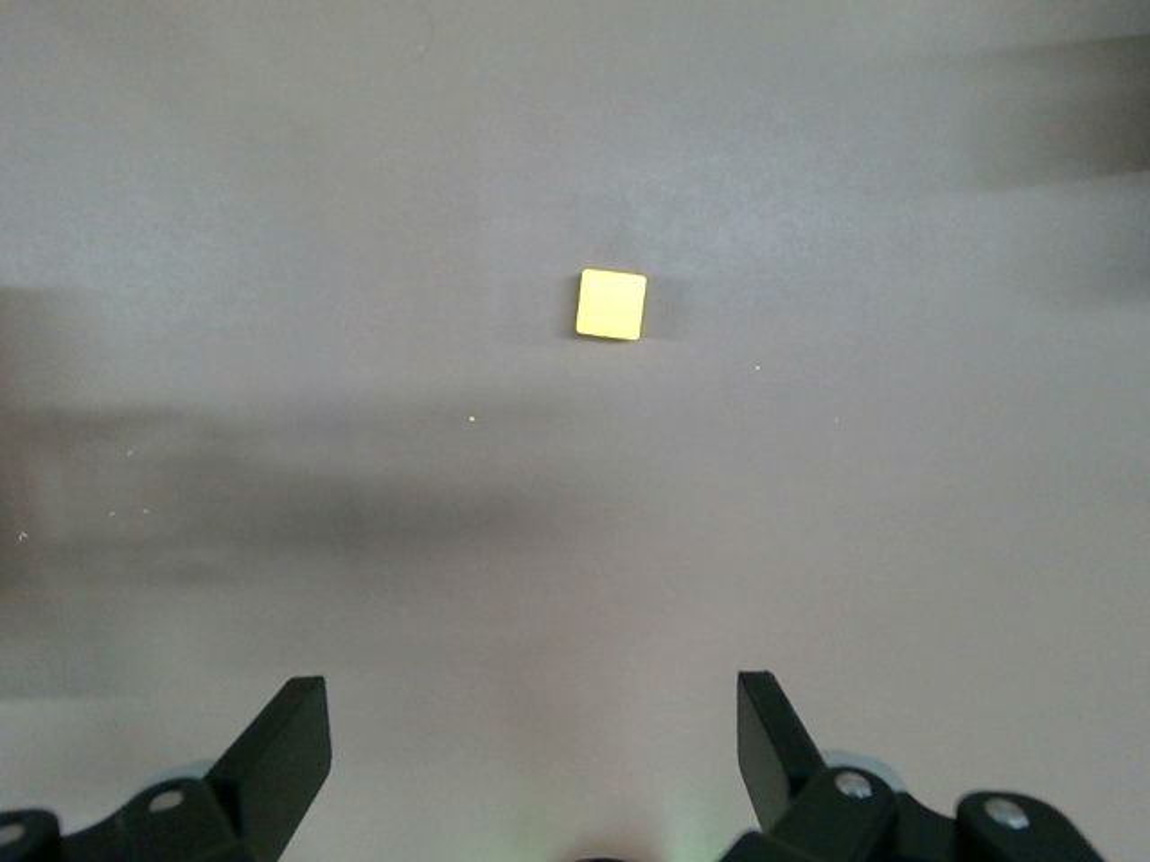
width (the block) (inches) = 2
